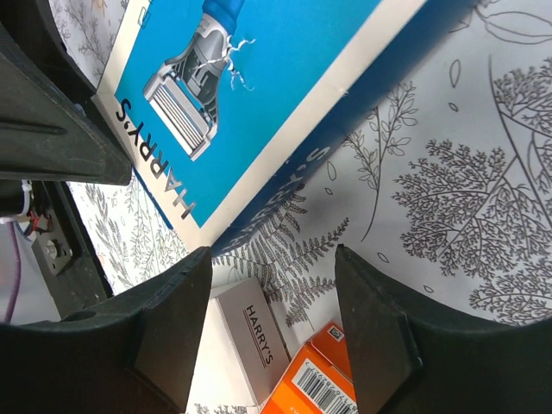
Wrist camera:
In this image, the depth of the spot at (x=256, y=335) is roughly 17.3 centimeters.
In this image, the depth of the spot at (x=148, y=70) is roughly 16.2 centimeters.
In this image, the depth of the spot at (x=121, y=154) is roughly 17.0 centimeters.
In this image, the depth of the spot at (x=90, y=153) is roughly 16.3 centimeters.
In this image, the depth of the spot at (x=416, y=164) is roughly 13.0 centimeters.
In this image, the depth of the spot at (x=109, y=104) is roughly 18.6 centimeters.
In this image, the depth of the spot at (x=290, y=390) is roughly 15.7 centimeters.
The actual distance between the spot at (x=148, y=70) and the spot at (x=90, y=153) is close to 4.9 centimeters.
